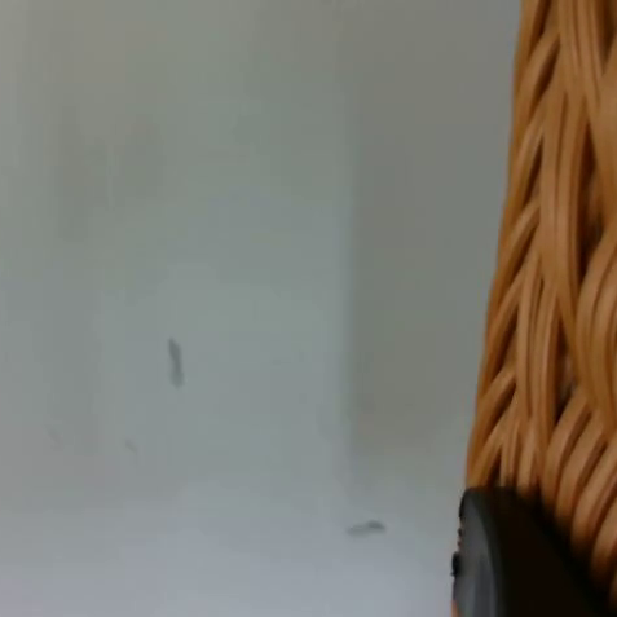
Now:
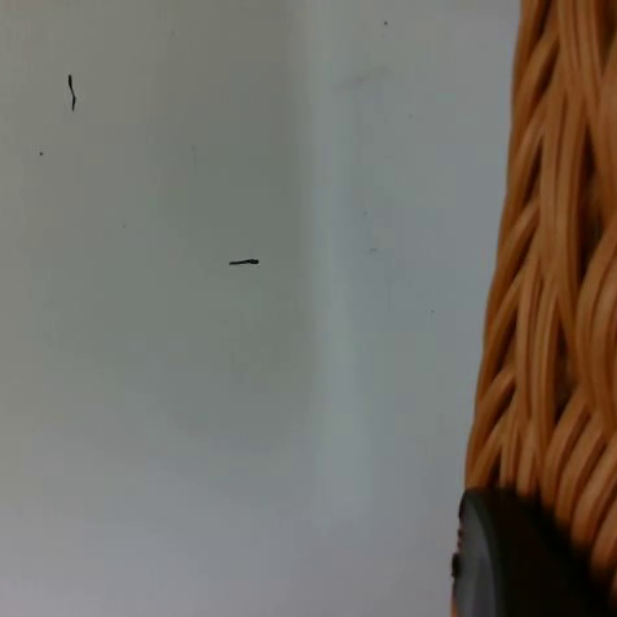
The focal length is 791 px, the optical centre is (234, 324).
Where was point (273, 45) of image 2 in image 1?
[431, 265]
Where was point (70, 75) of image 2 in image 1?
[172, 339]
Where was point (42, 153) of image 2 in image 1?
[128, 445]
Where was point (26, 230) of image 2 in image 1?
[102, 547]
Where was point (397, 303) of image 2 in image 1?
hidden
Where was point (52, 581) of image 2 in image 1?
out of view
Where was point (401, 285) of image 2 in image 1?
hidden
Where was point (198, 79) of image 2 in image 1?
[335, 320]
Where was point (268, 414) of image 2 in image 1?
out of view
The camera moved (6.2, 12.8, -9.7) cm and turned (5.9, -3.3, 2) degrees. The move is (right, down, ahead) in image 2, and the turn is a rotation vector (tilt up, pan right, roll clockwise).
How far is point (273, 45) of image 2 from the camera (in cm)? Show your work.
Match in image 1: (431, 265)
Lens distortion: small
Corrected for the turn = (431, 265) rotated by (-5.9, 3.3, -2) degrees = (479, 339)
Disparity in y = 339 - 45 = 294 px
Pixels from centre = 339 - 324 = 15 px
Depth = (focal length × move down - pixels from centre × move ahead) / disparity = (791 × 12.8 - 15 × (-9.7)) / 294 = (10124.8 - (-145.5)) / 294 = 10270.3 / 294 = 34.9 cm
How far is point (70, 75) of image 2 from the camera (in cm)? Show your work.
Match in image 1: (172, 339)
Lens distortion: small
Corrected for the turn = (172, 339) rotated by (-5.9, 3.3, -2) degrees = (219, 422)
Disparity in y = 422 - 75 = 347 px
Pixels from centre = 422 - 324 = 98 px
Depth = (focal length × move down - pixels from centre × move ahead) / disparity = (791 × 12.8 - 98 × (-9.7)) / 347 = (10124.8 - (-950.6)) / 347 = 11075.4 / 347 = 31.9 cm
